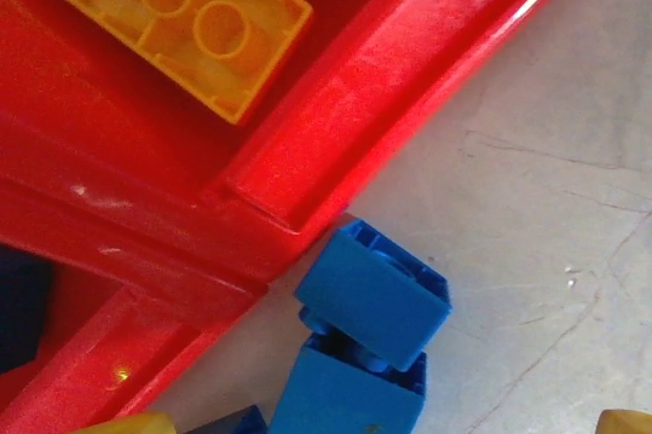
[request] Identify whichever of the small blue plastic lego brick @ x=367, y=289 and the red container lies farther from the camera.
(A) the red container (B) the small blue plastic lego brick
[reply] B
[request] Could a parallel gripper set to 6 cm close around the small blue plastic lego brick @ x=367, y=289?
(A) No (B) Yes
[reply] B
[request] distance camera the yellow lego @ x=215, y=27
(A) 10.5 cm (B) 7.5 cm
[reply] A
